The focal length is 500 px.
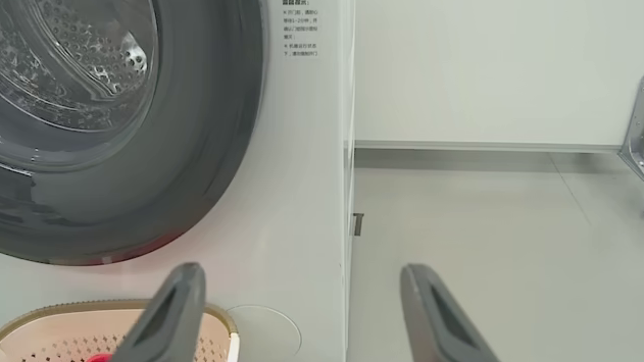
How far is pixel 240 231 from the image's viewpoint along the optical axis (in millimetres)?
497

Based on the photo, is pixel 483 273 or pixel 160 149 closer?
pixel 160 149

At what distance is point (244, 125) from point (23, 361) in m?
0.388

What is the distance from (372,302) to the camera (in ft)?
2.466

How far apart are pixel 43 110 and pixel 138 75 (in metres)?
0.117

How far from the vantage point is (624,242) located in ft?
2.937

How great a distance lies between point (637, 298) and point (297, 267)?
1.838ft

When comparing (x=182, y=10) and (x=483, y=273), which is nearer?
(x=182, y=10)

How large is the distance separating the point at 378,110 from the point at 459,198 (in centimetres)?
24.5

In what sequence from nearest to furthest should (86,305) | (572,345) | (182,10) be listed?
1. (182,10)
2. (86,305)
3. (572,345)

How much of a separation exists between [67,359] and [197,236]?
238mm

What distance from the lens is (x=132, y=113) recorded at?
18.32 inches

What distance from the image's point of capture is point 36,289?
0.550 meters

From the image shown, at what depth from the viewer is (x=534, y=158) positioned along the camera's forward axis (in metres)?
1.192

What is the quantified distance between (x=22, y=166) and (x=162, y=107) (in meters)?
0.184

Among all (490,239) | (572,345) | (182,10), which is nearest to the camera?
(182,10)

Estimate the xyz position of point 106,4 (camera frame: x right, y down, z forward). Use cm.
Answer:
(-18.7, -15.3, 43.5)

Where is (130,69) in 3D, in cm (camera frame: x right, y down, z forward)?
(-17.9, -10.4, 46.5)

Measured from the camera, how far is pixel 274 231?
49.6 centimetres

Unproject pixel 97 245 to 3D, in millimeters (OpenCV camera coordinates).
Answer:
(-219, 62, 467)

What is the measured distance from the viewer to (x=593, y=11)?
93.8 centimetres

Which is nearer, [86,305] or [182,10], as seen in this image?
[182,10]

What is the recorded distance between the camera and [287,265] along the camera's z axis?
0.516m
